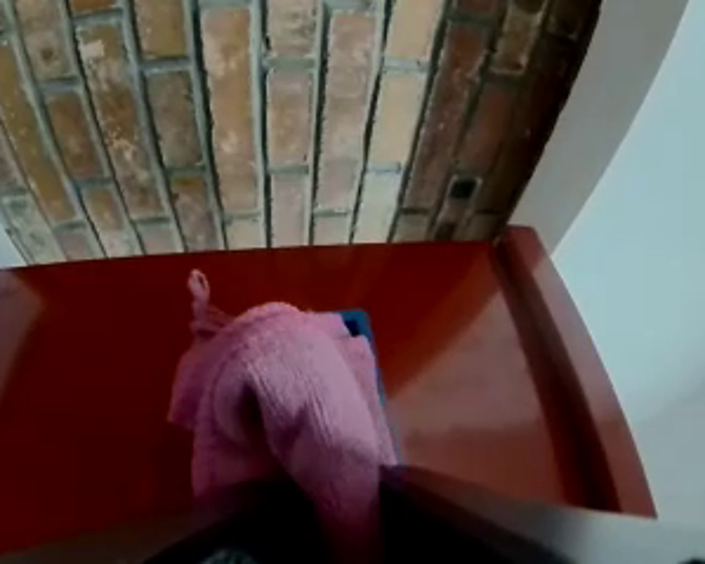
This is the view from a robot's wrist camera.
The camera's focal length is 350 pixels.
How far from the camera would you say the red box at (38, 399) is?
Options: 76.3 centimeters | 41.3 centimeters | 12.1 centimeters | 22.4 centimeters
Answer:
12.1 centimeters
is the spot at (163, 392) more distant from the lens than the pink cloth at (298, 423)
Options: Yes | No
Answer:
Yes
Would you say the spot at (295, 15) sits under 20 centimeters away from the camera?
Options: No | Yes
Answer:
No
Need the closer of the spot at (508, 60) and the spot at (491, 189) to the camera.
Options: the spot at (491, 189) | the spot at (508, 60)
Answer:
the spot at (508, 60)
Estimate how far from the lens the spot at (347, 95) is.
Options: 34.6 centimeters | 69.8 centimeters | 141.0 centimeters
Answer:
34.6 centimeters
